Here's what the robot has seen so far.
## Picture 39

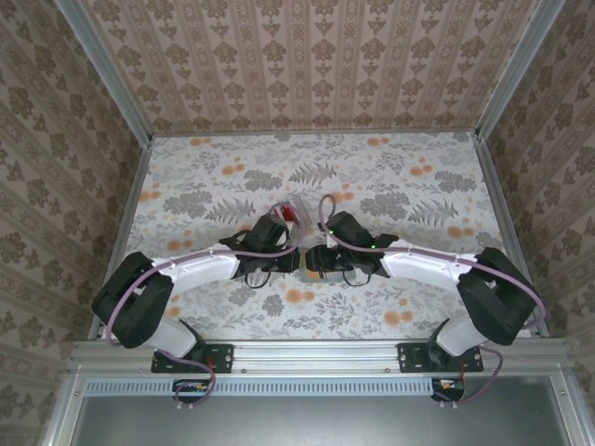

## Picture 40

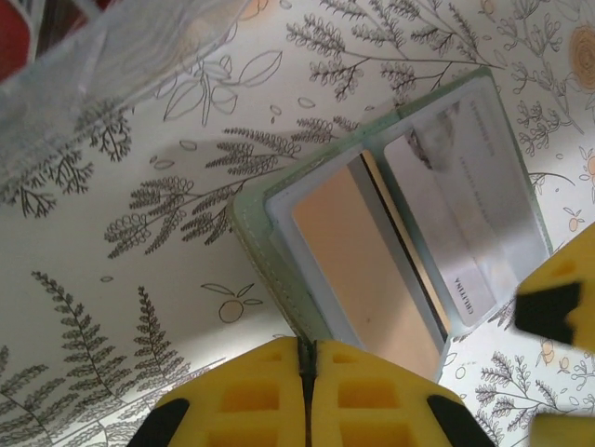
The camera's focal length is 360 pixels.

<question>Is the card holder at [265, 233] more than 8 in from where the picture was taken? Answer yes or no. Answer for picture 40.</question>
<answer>No.</answer>
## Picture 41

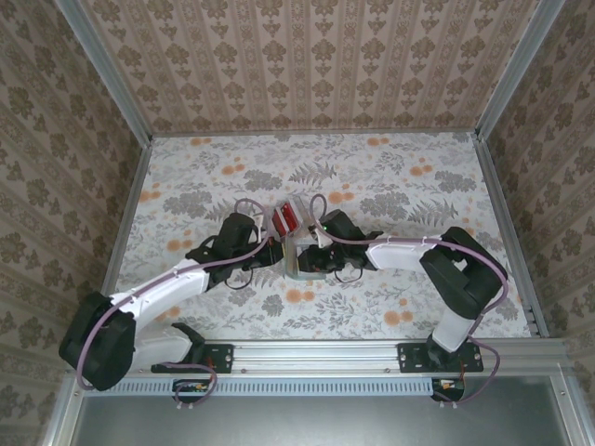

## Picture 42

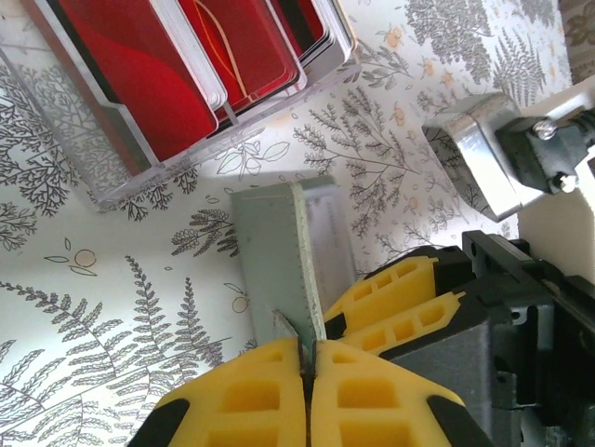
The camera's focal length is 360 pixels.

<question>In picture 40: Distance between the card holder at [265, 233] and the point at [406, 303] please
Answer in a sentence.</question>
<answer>The real-world distance between the card holder at [265, 233] and the point at [406, 303] is approximately 2.5 in.</answer>
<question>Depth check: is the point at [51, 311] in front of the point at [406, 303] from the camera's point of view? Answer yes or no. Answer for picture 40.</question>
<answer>Yes.</answer>
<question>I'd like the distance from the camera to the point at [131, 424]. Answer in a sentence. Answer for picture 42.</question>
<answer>The z-distance from the camera to the point at [131, 424] is 5.9 in.</answer>
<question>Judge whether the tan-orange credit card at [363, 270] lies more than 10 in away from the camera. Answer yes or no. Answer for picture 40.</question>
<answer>No.</answer>
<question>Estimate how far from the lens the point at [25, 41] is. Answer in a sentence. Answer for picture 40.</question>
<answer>Measured from the camera, the point at [25, 41] is 4.0 in away.</answer>
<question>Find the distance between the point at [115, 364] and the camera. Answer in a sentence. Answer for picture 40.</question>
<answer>From the look of it, the point at [115, 364] is 4.4 in from the camera.</answer>
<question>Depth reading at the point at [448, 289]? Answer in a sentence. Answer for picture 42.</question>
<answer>The camera is separated from the point at [448, 289] by 6.4 in.</answer>
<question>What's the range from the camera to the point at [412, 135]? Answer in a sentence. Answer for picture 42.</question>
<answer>The distance between the lens and the point at [412, 135] is 11.3 in.</answer>
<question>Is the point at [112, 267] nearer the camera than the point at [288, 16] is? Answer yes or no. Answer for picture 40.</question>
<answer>Yes.</answer>
